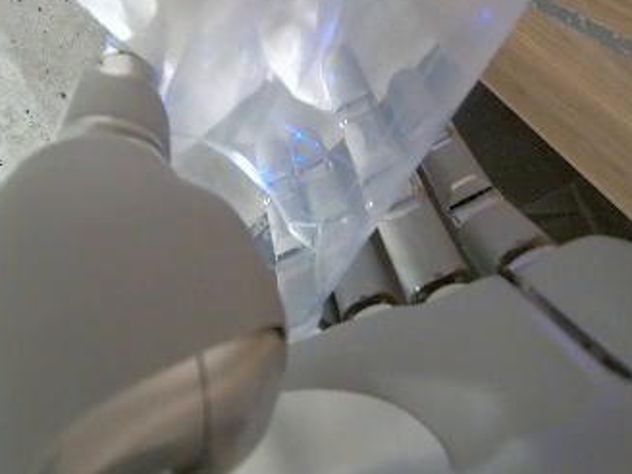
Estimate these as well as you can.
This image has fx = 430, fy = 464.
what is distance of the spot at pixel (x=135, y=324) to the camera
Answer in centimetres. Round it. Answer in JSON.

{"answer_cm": 5}

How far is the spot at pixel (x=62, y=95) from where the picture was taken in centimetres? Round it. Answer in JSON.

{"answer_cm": 75}

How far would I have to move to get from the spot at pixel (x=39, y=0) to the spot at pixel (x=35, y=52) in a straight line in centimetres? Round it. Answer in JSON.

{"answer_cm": 8}

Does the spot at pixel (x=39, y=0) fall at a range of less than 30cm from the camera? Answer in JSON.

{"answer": false}

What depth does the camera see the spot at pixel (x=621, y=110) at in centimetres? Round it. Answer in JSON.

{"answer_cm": 34}

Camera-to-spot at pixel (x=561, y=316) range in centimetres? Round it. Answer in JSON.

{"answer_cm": 7}

